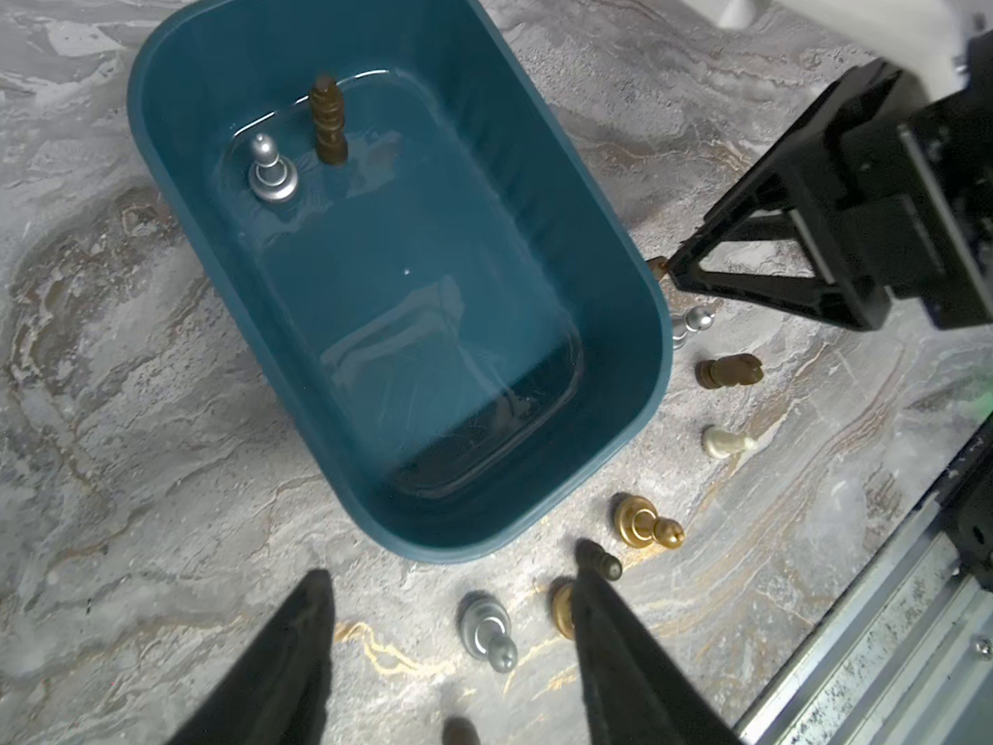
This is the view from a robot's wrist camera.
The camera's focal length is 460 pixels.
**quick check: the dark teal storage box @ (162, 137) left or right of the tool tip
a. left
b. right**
a

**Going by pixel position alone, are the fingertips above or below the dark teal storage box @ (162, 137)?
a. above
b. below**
b

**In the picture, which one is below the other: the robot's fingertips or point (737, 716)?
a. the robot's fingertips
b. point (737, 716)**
b

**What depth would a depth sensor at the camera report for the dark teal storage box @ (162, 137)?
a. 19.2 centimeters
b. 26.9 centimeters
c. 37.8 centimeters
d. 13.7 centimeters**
a

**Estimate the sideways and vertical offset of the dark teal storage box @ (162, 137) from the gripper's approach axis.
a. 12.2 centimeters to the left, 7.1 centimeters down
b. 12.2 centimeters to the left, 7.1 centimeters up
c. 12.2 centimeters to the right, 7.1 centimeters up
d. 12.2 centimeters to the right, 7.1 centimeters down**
b

